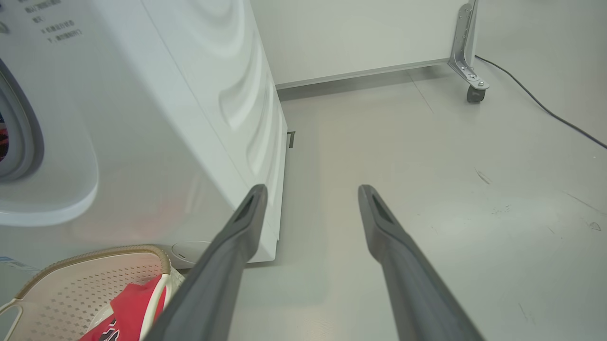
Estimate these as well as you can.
At which pixel can you see a castor, and how far away, in cm? Answer: column 473, row 92, 58.5 centimeters
Of the surface at column 340, row 101 and the surface at column 187, row 220, which sits deeper in the scene? Answer: the surface at column 340, row 101
How far is the surface at column 499, row 266 from where the picture was taken in cm? Answer: about 33.7 centimeters
